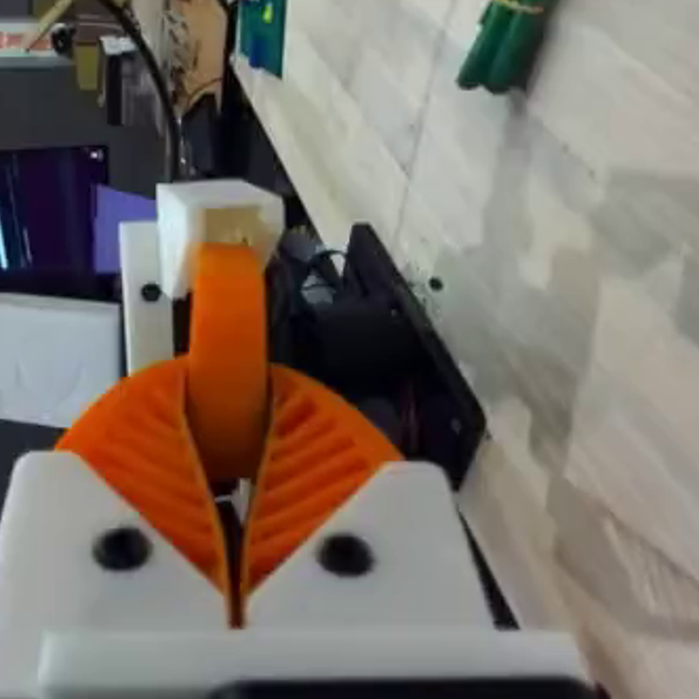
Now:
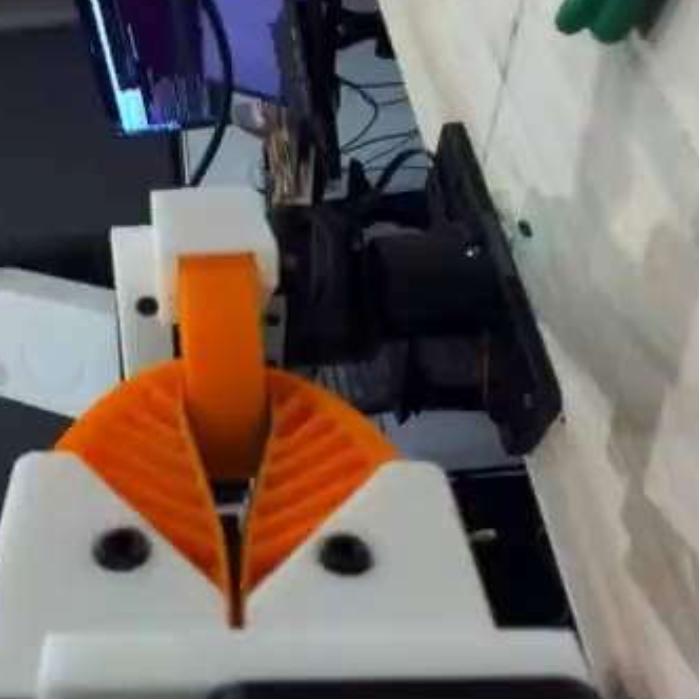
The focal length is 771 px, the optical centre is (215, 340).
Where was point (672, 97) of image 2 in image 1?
[556, 128]
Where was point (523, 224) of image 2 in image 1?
[433, 281]
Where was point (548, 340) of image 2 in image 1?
[467, 374]
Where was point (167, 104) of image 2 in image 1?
hidden
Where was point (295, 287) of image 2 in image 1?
hidden
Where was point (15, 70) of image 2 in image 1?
out of view
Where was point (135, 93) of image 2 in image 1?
hidden
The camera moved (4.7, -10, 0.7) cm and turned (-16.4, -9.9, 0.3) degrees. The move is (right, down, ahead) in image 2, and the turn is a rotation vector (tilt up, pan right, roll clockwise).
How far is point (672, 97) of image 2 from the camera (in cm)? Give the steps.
Same point in image 1: (556, 128)
Lens distortion: small
Corrected for the turn = (556, 128) rotated by (16.4, 9.9, -0.3) degrees = (795, -182)
Parallax in y = -182 - 97 = -279 px
Pixels from centre = -182 - 340 = -522 px
Depth = (focal length * move down - pixels from centre * move ahead) / parallax = (771 * (-10) - (-522) * 0.7) / (-279) = (-7710 - (-365.4)) / (-279) = -7344.6 / (-279) = 26.3 cm
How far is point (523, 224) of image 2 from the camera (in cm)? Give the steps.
Same point in image 1: (433, 281)
Lens distortion: small
Corrected for the turn = (433, 281) rotated by (16.4, 9.9, -0.3) degrees = (607, 32)
Parallax in y = 32 - 224 = -192 px
Pixels from centre = 32 - 340 = -308 px
Depth = (focal length * move down - pixels from centre * move ahead) / parallax = (771 * (-10) - (-308) * 0.7) / (-192) = (-7710 - (-215.6)) / (-192) = -7494.4 / (-192) = 39.0 cm
